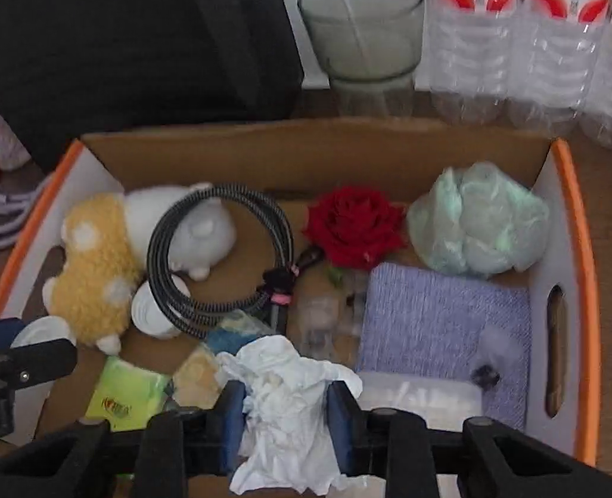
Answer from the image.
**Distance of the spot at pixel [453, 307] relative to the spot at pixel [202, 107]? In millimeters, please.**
205 millimeters

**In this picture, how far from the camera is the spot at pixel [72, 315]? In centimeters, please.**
24.4 centimeters

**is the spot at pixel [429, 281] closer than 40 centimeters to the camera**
yes

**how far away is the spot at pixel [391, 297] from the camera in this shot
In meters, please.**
0.240 meters

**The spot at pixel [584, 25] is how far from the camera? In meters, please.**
0.216 meters

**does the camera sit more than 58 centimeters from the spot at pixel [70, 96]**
no

